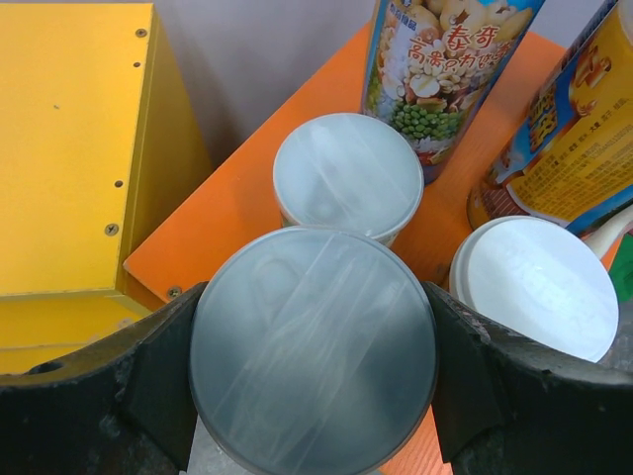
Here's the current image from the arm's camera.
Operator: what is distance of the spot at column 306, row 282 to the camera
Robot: Looking through the camera, the spot at column 306, row 282 is about 12 cm away.
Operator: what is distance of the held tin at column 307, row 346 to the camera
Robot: Looking through the camera, the held tin at column 307, row 346 is about 11 cm away.
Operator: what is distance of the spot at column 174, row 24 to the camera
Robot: Looking through the camera, the spot at column 174, row 24 is about 39 cm away.
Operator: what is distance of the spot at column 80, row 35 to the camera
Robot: Looking through the camera, the spot at column 80, row 35 is about 29 cm away.
